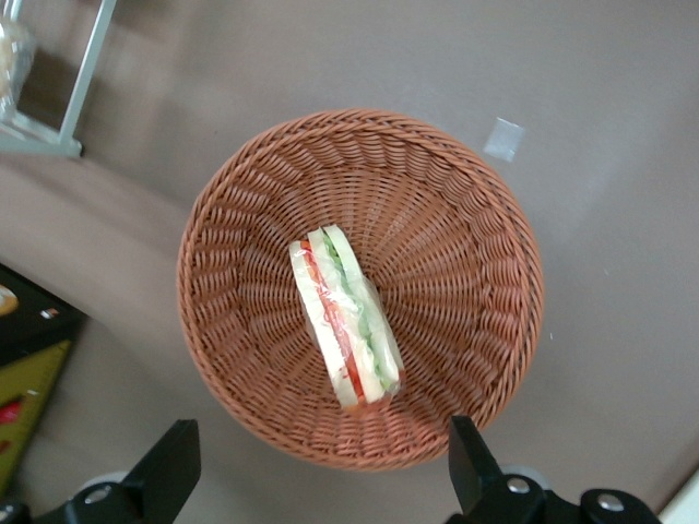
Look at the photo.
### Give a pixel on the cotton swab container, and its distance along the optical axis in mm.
I don't see any cotton swab container in this image.

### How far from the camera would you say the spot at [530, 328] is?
The camera is 323 mm from the spot at [530, 328].

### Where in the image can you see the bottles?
The camera can't see the bottles from here.

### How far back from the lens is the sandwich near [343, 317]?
It's 303 mm away.

